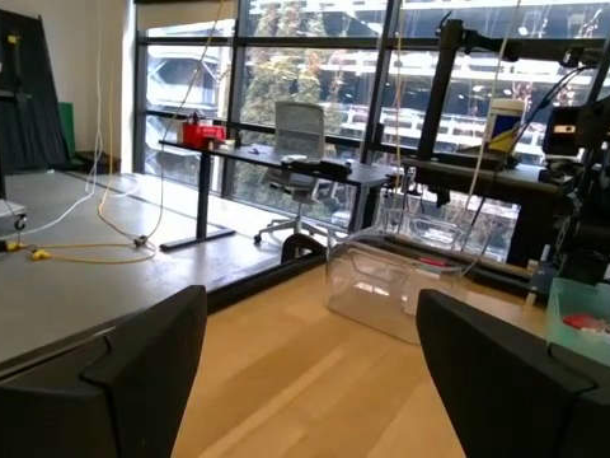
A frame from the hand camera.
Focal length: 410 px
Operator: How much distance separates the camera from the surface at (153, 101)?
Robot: roughly 195.1 in
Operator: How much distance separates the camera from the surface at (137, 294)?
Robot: roughly 90.2 in
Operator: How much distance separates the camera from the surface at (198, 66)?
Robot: roughly 173.9 in
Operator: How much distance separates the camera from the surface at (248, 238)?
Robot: roughly 138.9 in
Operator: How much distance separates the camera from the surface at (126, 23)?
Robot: roughly 185.7 in
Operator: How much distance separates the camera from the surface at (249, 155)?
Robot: roughly 99.6 in
